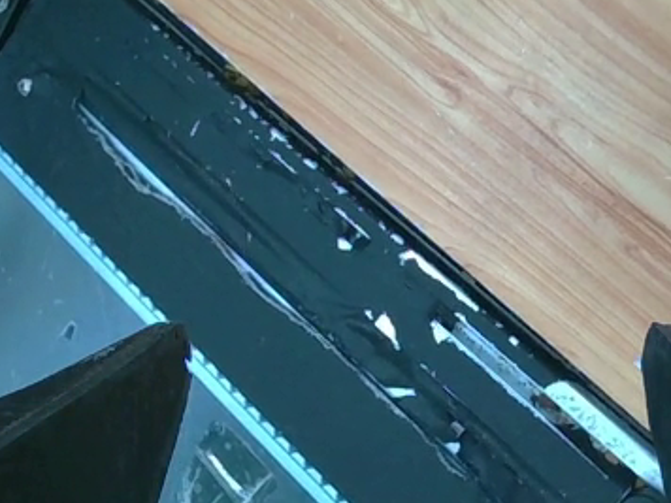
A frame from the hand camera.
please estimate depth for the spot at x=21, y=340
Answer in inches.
19.5 in
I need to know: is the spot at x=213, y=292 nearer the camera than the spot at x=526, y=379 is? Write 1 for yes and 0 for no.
0
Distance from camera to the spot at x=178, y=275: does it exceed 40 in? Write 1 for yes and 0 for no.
0
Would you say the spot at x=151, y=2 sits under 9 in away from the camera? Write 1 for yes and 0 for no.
0
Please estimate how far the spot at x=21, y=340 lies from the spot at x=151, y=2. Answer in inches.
8.2 in
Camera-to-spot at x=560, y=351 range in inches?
13.2 in
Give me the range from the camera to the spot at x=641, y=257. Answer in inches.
12.4 in
